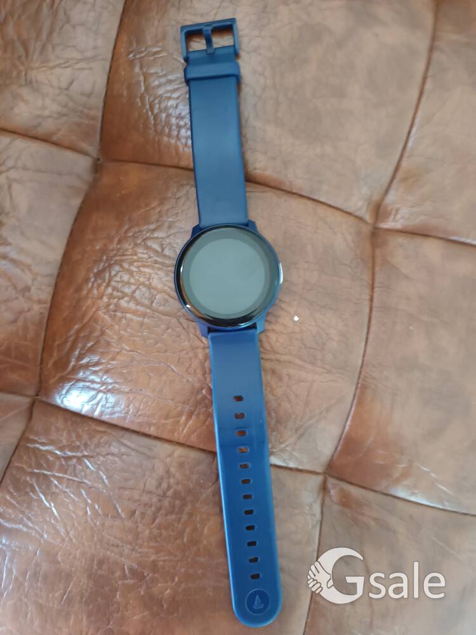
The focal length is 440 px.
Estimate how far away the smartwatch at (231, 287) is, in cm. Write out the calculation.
Edge pixels: (231, 19), (231, 595)
Physical size ≈ 25.5 cm
Size in the image = 595 − 19 = 576 px
Distance = focal length × physical size / size in the image = 440 × 25.5 / 576 = 19.5 cm
